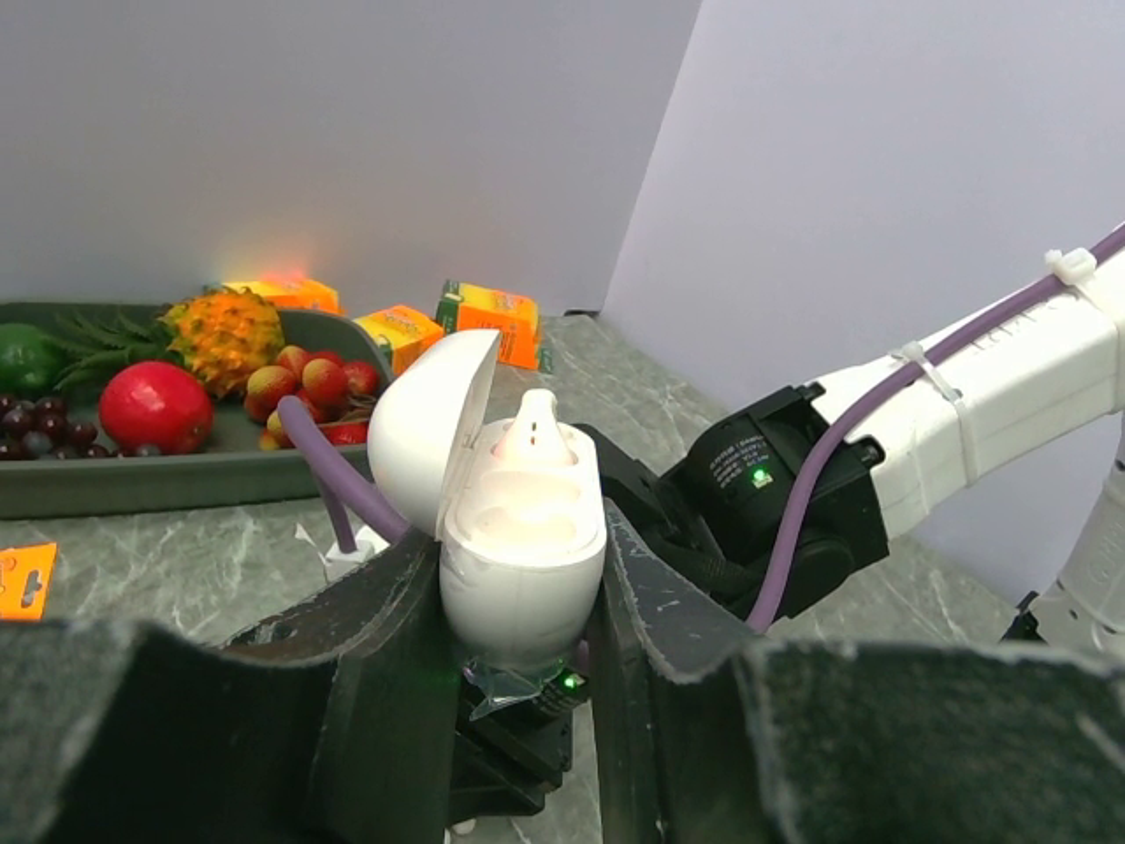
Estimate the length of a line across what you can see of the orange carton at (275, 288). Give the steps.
Physical size ≈ 11.8 cm
Edge pixels: (227, 283), (337, 296)
Size in pixels = sqrt((337 - 227)^2 + (296 - 283)^2) = 111 px
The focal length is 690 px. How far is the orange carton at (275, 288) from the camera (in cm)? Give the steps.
Distance from the camera = focal length * physical size / size in pixels = 690 * 11.8 / 111 = 73.4 cm
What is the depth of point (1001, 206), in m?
0.706
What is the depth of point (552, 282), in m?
1.054
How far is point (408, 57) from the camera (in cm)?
73.0
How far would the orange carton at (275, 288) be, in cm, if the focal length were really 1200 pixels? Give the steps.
Distance from the camera = focal length * physical size / size in pixels = 1200 * 11.8 / 111 = 127.6 cm
